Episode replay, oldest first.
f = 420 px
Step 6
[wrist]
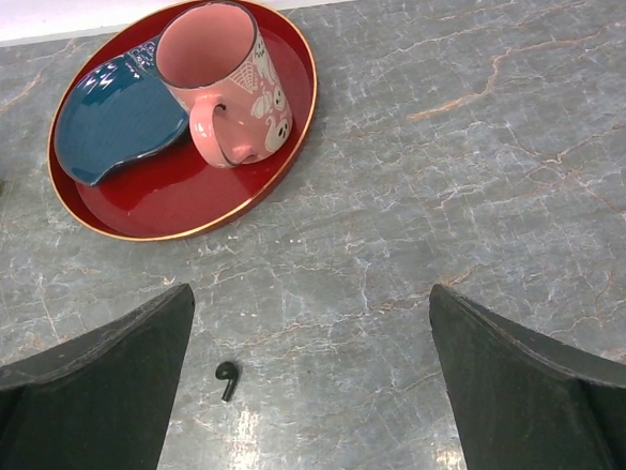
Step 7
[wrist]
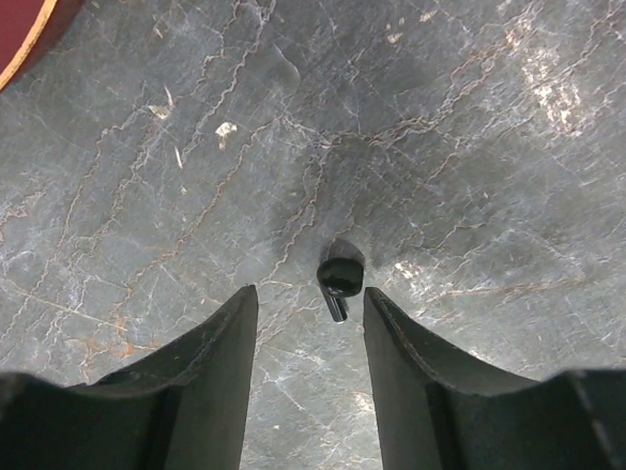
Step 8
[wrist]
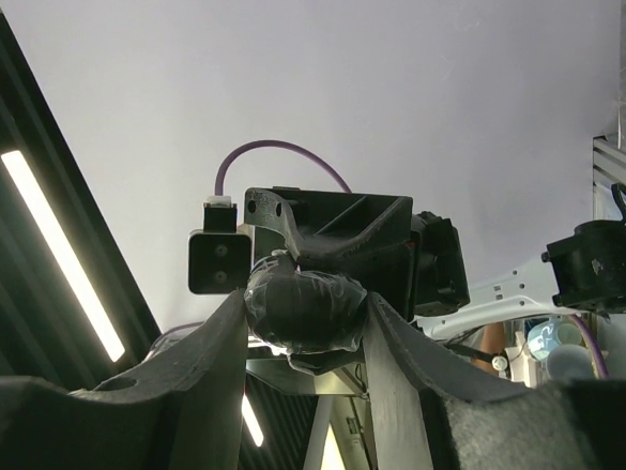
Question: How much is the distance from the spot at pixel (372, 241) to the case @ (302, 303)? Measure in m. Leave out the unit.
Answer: 0.055

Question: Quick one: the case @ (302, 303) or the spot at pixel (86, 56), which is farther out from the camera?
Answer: spot at pixel (86, 56)

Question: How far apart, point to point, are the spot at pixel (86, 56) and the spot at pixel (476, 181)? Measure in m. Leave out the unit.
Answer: 0.712

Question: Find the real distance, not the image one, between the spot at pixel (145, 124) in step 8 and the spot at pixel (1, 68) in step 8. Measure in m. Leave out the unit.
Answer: 1.920

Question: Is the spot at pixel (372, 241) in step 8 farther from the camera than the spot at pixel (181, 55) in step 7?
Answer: Yep.

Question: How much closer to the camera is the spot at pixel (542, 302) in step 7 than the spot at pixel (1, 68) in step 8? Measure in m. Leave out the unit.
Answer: 1.930

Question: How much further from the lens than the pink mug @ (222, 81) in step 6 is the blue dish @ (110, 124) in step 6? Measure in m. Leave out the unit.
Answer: 0.147

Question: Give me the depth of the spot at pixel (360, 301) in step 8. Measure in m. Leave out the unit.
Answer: 0.131

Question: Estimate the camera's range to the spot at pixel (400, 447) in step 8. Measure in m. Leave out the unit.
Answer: 0.081

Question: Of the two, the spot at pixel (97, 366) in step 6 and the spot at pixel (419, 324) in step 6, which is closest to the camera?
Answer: spot at pixel (97, 366) in step 6

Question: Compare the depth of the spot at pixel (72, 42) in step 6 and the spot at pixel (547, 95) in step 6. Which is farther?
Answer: spot at pixel (72, 42) in step 6

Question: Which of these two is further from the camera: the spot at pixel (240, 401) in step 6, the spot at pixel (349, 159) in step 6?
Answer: spot at pixel (349, 159) in step 6

